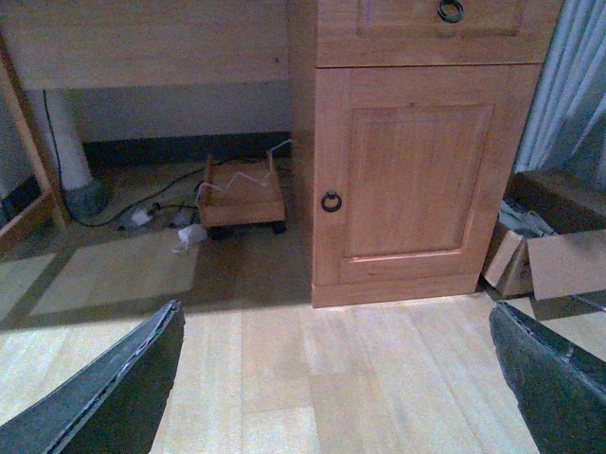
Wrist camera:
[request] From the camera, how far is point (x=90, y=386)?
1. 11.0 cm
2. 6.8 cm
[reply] 2
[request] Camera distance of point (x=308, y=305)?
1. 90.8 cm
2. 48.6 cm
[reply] 1
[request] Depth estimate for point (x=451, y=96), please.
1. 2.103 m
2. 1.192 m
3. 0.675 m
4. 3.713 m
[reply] 3
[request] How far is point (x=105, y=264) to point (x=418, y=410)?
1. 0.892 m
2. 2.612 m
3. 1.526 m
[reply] 1
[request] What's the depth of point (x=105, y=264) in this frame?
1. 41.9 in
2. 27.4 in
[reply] 1
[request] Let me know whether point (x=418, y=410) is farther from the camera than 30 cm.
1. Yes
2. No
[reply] 1
